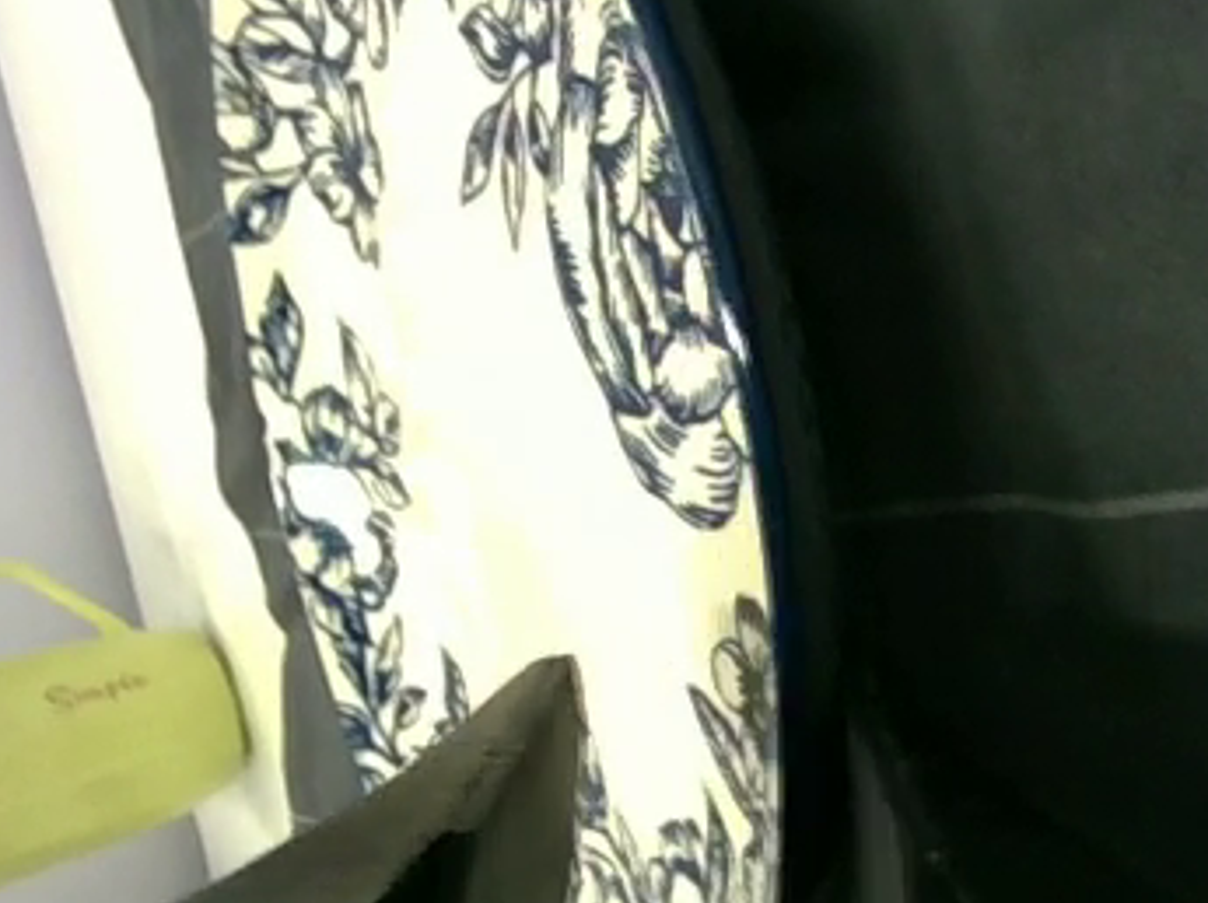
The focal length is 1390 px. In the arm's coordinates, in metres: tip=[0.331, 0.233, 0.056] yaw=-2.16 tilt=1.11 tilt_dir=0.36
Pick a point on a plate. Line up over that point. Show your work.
Plate: pixel (505, 379)
Where the gripper would land: (871, 637)
Offset right in the image ≈ -0.091 m
Offset up in the image ≈ 0.014 m
Image right, in the arm's axes = (cos(yaw), sin(yaw)) = (cos(-2.16), sin(-2.16)) = (-0.556, -0.831)
Image up, in the arm's axes = (-sin(yaw), cos(yaw)) = (0.831, -0.556)
Move = offset right × image right + offset up × image up = -0.091 × (-0.556, -0.831) + 0.014 × (0.831, -0.556) = (0.062, 0.068) m
Target = tip + move = (0.331, 0.233) + (0.062, 0.068) = (0.393, 0.301) m
Distance to move = √(0.062² + 0.068²) = 0.092 m
Lined up already (within 0.02 m)? 0.092 ≥ 0.02, so no
